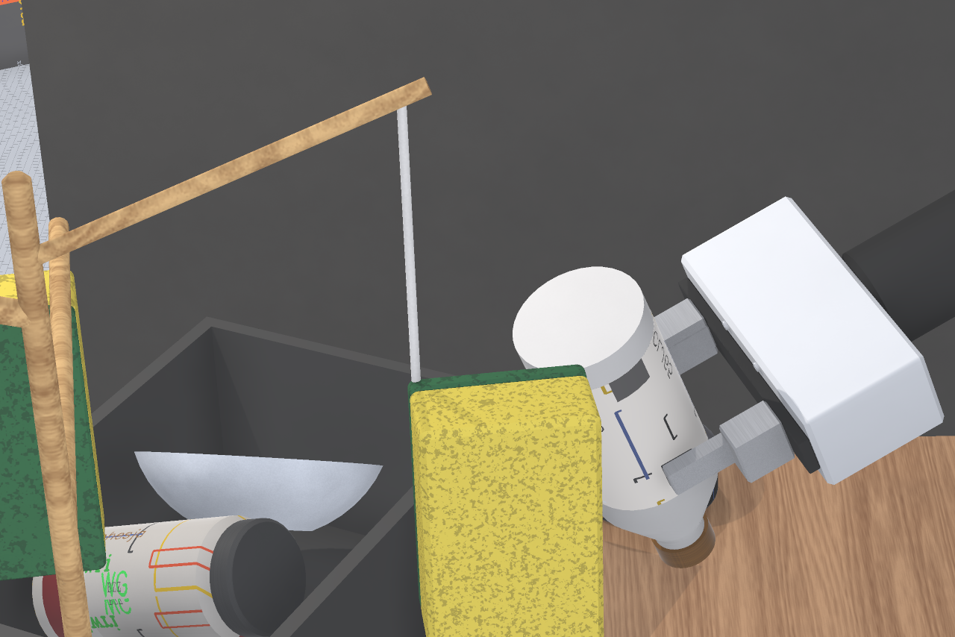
<question>What is the Euclidean distance between the sponge at (508, 503) and the bottle at (627, 402)? In m, please. Number only.</question>
<answer>0.40</answer>
<question>Camera distance of the jar at (187, 580)? In m, please. Number only.</question>
<answer>1.27</answer>
<question>What's the distance from my viewpoint to the sponge at (508, 503)? In m, please. Number only.</question>
<answer>0.79</answer>
<question>is the camera less than 0.8 m away from the bottle at (627, 402)
(Y/N)</question>
<answer>N</answer>
<question>Estimate how far the bowl at (257, 486) lies from pixel (445, 601) in the physical scene. In m, please. Number only.</question>
<answer>0.53</answer>
<question>Depth estimate for the bowl at (257, 486), please. In m, please. Number only.</question>
<answer>1.33</answer>
